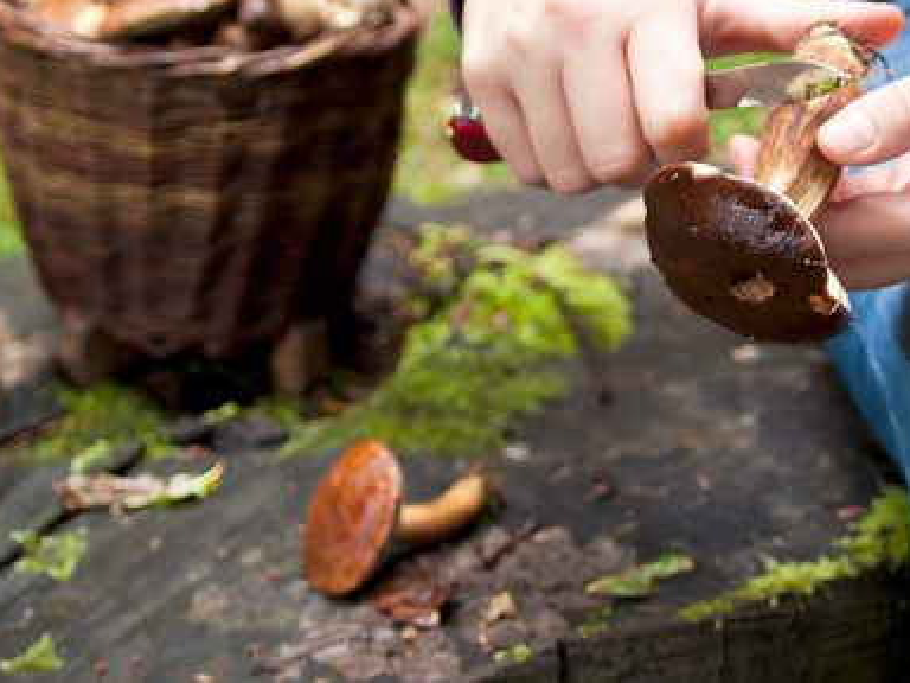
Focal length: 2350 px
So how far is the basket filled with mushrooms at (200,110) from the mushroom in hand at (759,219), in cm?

Approximately 45.6 centimetres

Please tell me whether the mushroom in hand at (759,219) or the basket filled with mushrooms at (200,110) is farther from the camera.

The basket filled with mushrooms

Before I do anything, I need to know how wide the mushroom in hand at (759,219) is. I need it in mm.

Approximately 68 millimetres

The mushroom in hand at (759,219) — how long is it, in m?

Approximately 0.096 metres

